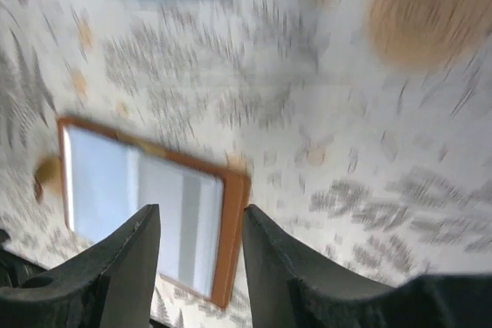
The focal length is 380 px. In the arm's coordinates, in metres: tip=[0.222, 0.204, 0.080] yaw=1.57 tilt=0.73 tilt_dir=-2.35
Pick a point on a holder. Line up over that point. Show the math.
Holder: at (199, 222)
Spot straight below the gripper: (274, 155)
Error right in the image ≈ -0.043 m
Error up in the image ≈ -0.051 m
Image right, in the arm's axes = (cos(yaw), sin(yaw)) = (cos(1.57), sin(1.57)) = (0.001, 1.000)
Image up, in the arm's axes = (-sin(yaw), cos(yaw)) = (-1.000, 0.001)
Move = error right * image right + error up * image up = -0.043 * (0.001, 1.000) + (-0.051) * (-1.000, 0.001) = (0.051, -0.043) m
Target = tip + move = (0.222, 0.204) + (0.051, -0.043) = (0.273, 0.161) m
Length of the move = sqrt(0.051^2 + (-0.043)^2) = 0.067 m
Lined up before moving (within 0.02 m)? 0.067 >= 0.02, so no
